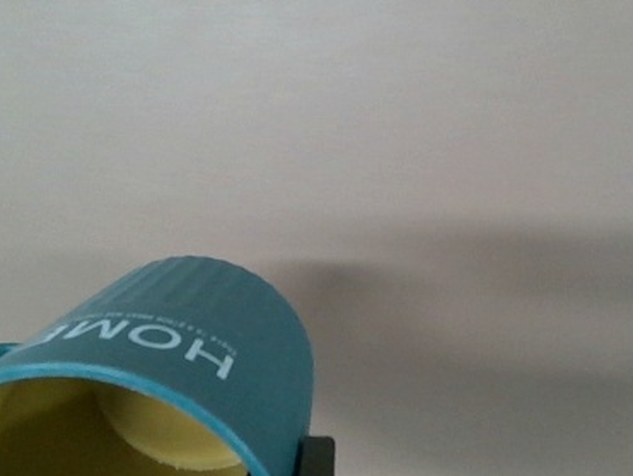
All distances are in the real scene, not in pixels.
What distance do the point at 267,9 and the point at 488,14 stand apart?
0.312 ft

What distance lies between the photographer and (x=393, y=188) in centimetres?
29.5

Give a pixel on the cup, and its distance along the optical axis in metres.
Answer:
(118, 439), 0.204 metres

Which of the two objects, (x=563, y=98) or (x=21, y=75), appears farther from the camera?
(x=21, y=75)

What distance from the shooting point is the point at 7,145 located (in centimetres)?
31.7

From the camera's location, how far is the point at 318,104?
0.29 m

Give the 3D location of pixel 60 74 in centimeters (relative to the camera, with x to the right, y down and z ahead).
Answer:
(-11.7, -7.5, 30.7)

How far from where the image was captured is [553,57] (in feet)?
0.90

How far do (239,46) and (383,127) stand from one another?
72mm

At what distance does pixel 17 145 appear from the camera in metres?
0.32

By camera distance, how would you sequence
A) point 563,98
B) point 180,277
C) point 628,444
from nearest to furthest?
point 180,277 → point 563,98 → point 628,444

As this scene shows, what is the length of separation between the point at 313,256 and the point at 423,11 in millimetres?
119

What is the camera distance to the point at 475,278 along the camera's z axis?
298mm

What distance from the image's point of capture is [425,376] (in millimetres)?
310

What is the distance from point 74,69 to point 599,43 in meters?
0.23

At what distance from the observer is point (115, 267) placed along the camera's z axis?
1.057 feet

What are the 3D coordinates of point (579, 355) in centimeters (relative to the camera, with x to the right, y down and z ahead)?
(12.1, 5.4, 29.8)

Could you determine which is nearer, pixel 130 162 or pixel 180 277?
pixel 180 277
